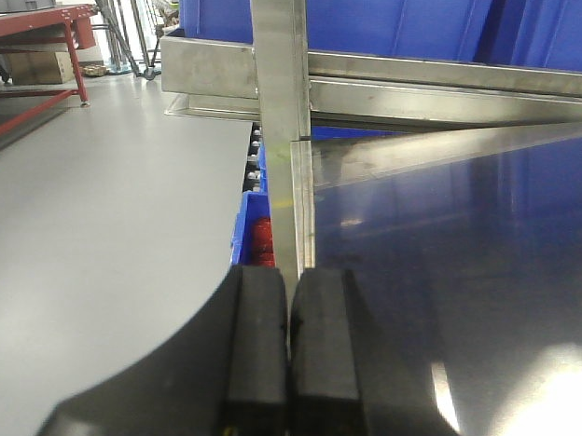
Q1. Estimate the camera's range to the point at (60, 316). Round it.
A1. about 54 inches

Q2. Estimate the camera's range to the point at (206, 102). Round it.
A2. about 25 inches

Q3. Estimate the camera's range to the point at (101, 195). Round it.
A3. about 82 inches

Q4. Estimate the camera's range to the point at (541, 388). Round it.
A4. about 10 inches

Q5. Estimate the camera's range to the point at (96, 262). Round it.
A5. about 63 inches

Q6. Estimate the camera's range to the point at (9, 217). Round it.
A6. about 76 inches

